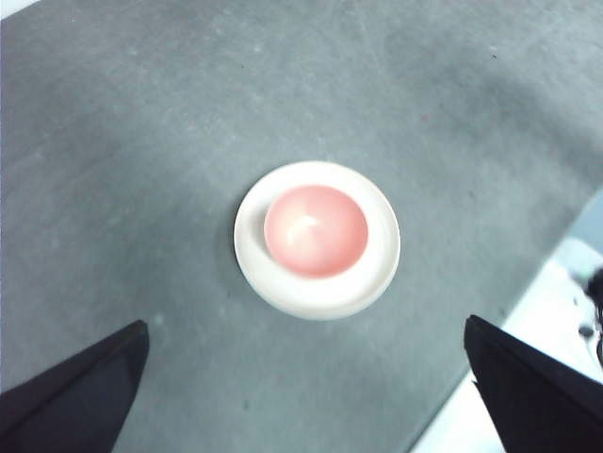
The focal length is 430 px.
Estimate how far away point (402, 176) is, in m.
0.582
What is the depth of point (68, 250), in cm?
50.4
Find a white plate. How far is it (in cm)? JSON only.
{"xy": [337, 296], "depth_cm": 50.2}
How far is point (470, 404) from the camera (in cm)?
47.6
